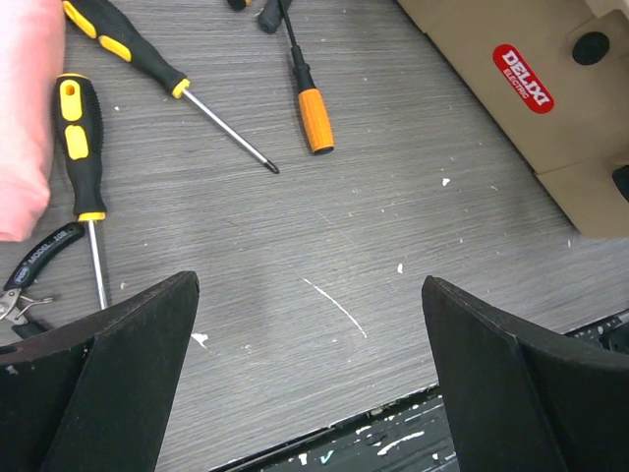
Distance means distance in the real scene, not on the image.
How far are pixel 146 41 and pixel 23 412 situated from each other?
0.974 ft

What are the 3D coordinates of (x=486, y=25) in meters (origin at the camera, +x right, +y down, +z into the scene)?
(0.154, -0.190, 0.341)

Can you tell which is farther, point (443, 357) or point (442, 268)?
point (442, 268)

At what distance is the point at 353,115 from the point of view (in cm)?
36.5

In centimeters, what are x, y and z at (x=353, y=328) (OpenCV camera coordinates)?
(3.4, 8.1, 34.2)

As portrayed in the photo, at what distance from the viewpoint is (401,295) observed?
1.189 ft

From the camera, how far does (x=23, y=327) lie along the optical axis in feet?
0.823

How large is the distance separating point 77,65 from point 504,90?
0.378 m

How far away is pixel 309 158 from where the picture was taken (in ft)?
1.130

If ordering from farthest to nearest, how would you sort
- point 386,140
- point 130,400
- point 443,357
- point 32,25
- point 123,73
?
point 386,140, point 123,73, point 32,25, point 443,357, point 130,400

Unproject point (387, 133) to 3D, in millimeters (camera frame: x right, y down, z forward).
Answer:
(71, -102, 376)

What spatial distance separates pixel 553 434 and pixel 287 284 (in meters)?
0.264

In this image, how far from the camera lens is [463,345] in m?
0.110

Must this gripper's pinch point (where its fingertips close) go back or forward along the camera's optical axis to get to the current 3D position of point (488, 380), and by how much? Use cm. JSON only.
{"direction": "back", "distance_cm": 5.5}

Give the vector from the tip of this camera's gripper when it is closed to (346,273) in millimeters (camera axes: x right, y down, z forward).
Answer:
(31, 15, 196)

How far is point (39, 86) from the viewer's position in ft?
0.828

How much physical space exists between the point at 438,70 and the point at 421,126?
0.071m

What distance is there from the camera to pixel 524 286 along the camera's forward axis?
41.6 cm

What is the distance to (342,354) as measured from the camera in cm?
33.6

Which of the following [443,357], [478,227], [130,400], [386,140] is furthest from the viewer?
[478,227]

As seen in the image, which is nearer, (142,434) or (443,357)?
(142,434)

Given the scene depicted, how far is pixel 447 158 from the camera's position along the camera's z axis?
15.69 inches

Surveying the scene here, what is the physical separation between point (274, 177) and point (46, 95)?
6.71 inches

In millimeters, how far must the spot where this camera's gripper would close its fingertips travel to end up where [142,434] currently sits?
74

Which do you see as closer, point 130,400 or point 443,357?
point 130,400

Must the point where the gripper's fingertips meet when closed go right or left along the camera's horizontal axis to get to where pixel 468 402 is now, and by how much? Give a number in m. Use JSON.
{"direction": "right", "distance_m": 0.045}

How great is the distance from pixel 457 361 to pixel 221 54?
1.022ft
